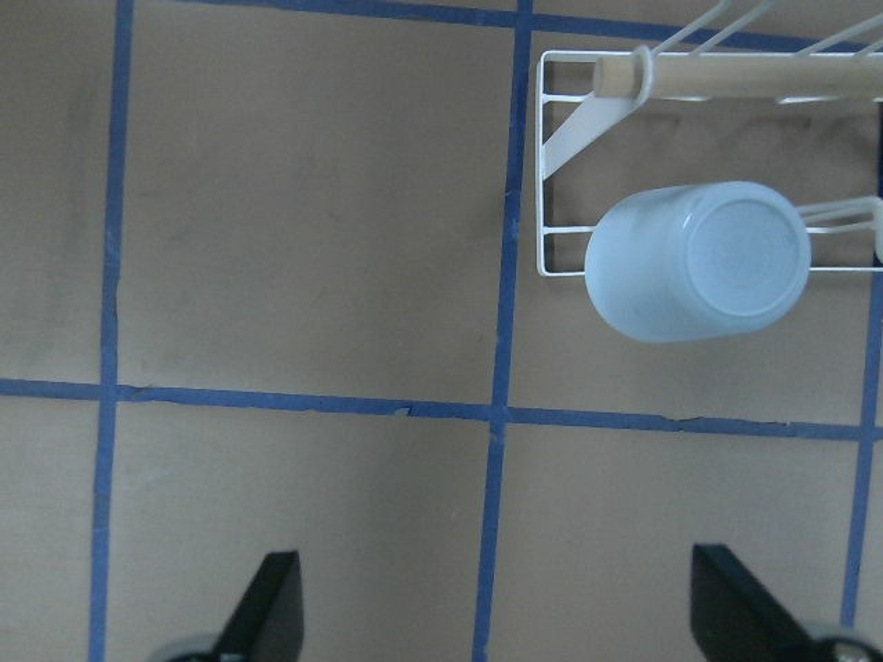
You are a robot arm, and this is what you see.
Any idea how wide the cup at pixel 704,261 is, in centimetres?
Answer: about 5.9 cm
